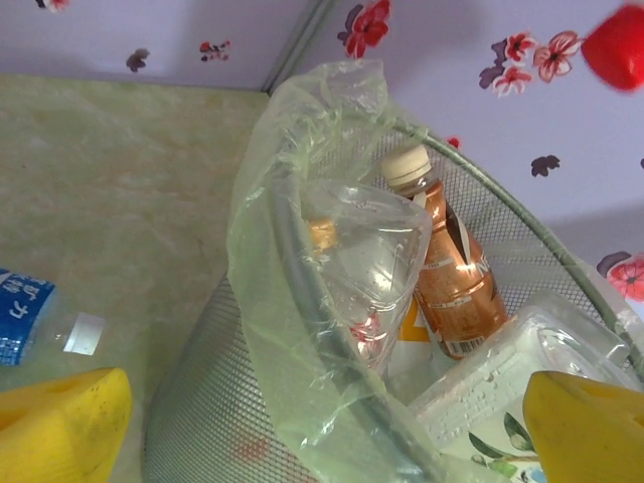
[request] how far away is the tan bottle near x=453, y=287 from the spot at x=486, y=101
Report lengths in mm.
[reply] Approx. 480 millimetres
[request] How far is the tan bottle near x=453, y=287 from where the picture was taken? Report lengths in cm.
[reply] Approx. 27.6 centimetres
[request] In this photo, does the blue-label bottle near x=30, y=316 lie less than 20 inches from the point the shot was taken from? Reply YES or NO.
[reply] YES
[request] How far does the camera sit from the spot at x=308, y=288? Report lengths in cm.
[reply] Approx. 12.5 centimetres
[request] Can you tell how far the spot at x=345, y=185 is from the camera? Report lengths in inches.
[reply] Approx. 6.5 inches
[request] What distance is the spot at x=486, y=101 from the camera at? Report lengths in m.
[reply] Approx. 0.639 metres
